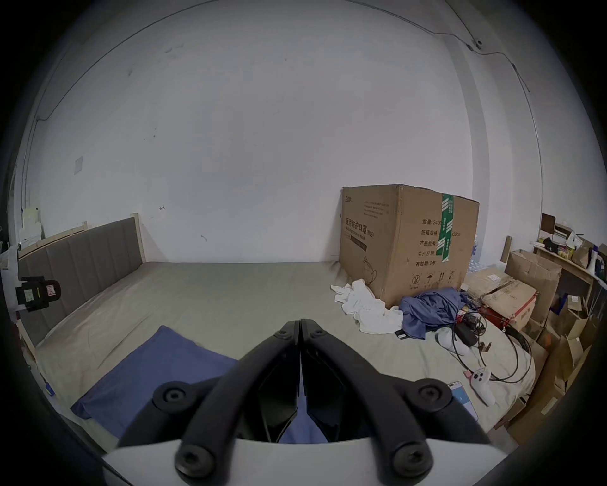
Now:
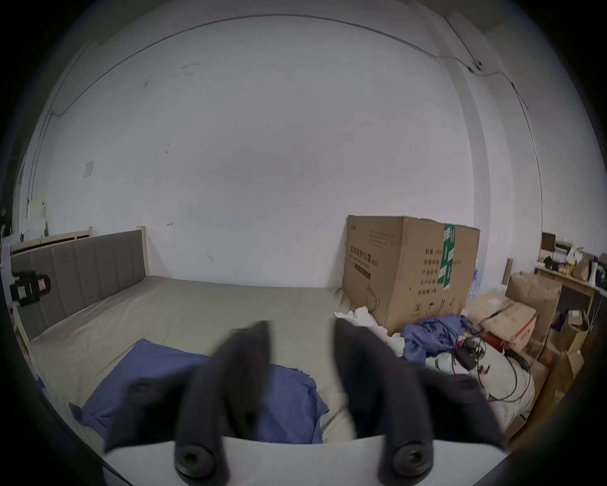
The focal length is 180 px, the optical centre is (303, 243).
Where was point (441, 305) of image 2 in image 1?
[440, 278]
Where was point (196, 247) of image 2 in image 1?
[190, 228]
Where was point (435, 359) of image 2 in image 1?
[435, 333]
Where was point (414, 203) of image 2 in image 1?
[411, 174]
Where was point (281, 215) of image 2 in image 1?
[273, 189]
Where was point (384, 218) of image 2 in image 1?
[379, 187]
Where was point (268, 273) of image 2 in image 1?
[264, 249]
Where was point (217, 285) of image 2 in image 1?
[213, 265]
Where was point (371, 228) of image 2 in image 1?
[366, 199]
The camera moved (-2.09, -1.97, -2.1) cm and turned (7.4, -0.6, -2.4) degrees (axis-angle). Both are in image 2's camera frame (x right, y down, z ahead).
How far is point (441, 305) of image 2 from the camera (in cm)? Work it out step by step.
Match in image 1: (440, 278)
Lens distortion: too large to triangulate
Depth by eye ~ 62.8 cm
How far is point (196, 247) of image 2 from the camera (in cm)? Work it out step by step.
Match in image 1: (190, 228)
Lens distortion: too large to triangulate
Depth by eye ~ 109.7 cm
